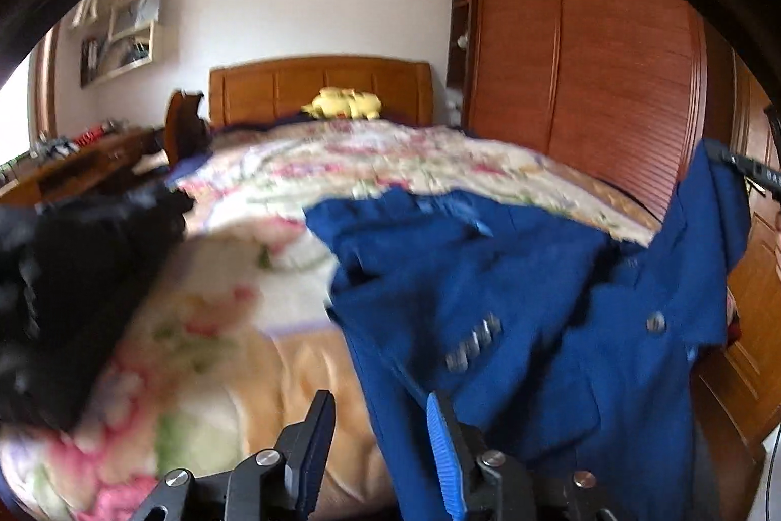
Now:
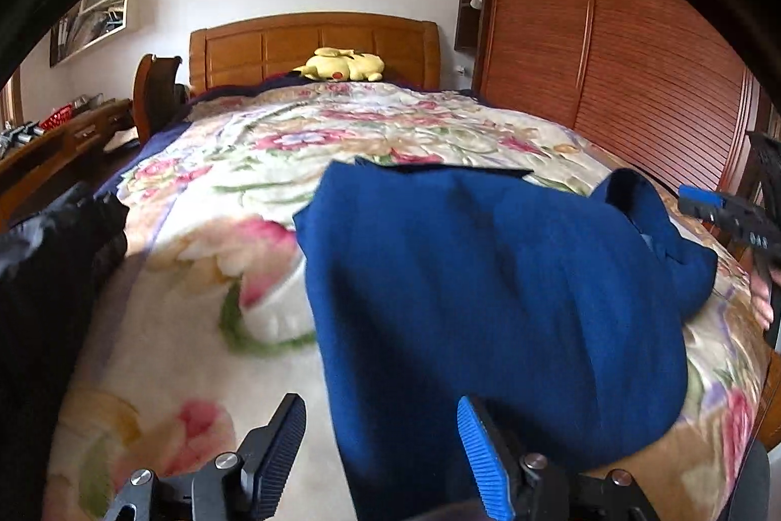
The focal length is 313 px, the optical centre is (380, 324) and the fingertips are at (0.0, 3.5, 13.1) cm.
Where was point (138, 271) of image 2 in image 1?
[196, 243]
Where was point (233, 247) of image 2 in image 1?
[265, 229]
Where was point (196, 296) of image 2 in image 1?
[241, 252]
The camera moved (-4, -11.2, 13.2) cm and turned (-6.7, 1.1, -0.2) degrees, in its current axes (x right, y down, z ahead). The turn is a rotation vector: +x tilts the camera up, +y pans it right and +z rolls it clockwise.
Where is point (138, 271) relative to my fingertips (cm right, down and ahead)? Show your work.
In image 1: (196, 243)
Lens distortion: too large to triangulate
Depth ≈ 22.9 cm
Right of the camera ≈ -23.0 cm
Down from the camera ≈ -5.0 cm
From the fingertips = (right, down, depth) − fingertips = (-23.0, -5.0, 22.9) − (0.0, 3.5, 13.1) = (-23.0, -8.5, 9.8) cm
Would closing now pinch that exact spot? no
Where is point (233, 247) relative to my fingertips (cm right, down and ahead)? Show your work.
In image 1: (265, 229)
Lens distortion: too large to triangulate
Depth ≈ 25.4 cm
Right of the camera ≈ -13.2 cm
Down from the camera ≈ -7.0 cm
From the fingertips = (right, down, depth) − fingertips = (-13.2, -7.0, 25.4) − (0.0, 3.5, 13.1) = (-13.2, -10.5, 12.3) cm
Would closing now pinch that exact spot? no
